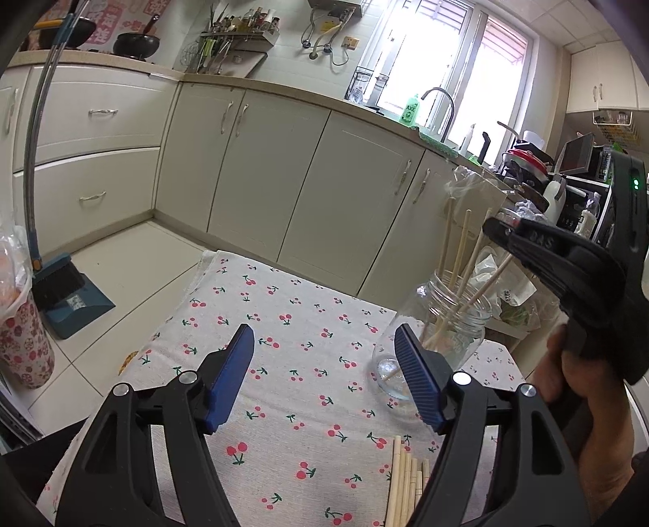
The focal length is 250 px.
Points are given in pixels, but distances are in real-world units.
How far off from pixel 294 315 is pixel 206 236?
99.7cm

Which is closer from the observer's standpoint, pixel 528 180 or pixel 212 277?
pixel 212 277

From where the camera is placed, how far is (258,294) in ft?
0.905

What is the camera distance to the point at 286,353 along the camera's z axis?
0.219m

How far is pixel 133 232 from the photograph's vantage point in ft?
3.130

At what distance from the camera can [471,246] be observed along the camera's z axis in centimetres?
83.6

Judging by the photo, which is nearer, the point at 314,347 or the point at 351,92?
the point at 314,347

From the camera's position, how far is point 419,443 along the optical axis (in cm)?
16.8

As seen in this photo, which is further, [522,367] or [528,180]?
[528,180]

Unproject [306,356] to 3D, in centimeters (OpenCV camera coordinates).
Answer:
(-1.5, 8.8, 22.5)

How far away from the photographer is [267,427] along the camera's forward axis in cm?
14.7

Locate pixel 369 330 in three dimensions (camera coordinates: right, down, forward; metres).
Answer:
(0.058, 0.082, 0.298)

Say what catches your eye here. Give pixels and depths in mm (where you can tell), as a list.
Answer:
- glass jar [454,320]
- cream cabinets [263,174]: 934 mm
- tiled floor [134,259]: 821 mm
- cherry-print cloth [284,324]: 252 mm

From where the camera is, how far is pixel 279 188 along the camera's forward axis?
946 millimetres

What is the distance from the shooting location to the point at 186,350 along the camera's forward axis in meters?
0.173

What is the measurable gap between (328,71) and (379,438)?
162.5cm

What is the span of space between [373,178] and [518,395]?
0.896 metres

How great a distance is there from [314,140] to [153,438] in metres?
0.944
